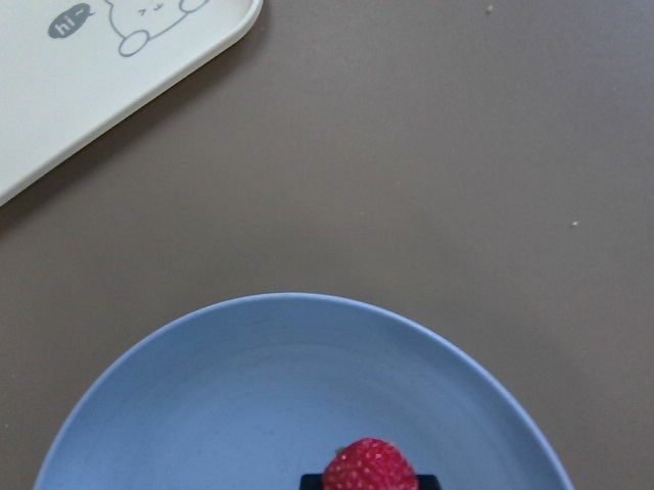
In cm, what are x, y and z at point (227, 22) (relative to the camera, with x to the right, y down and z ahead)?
(-5.4, -11.8, 25.3)

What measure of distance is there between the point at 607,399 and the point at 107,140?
0.27 metres

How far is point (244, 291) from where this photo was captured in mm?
229

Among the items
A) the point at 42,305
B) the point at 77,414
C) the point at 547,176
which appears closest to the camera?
the point at 77,414

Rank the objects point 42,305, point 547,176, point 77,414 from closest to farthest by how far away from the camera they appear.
point 77,414 → point 547,176 → point 42,305

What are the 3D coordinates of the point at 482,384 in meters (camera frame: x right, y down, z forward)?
(0.060, 0.055, 0.183)

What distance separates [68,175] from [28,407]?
0.395 feet

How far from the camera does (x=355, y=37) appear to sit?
0.25 m

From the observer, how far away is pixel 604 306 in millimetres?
206

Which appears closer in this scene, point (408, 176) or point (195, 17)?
point (408, 176)

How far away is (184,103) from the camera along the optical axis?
25.2 centimetres

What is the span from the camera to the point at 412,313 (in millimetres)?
216

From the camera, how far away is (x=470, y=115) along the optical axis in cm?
23.0

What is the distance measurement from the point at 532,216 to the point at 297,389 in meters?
0.13

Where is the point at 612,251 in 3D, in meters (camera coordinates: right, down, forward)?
(0.126, 0.004, 0.210)

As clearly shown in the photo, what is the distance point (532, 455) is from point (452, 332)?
0.06 metres

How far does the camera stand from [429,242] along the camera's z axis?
22.1 cm

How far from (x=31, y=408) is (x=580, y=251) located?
27.2cm

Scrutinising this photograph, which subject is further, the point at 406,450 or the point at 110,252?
the point at 110,252

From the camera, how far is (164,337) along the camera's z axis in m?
0.20

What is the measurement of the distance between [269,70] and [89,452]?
199 millimetres

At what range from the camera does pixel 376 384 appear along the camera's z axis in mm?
203
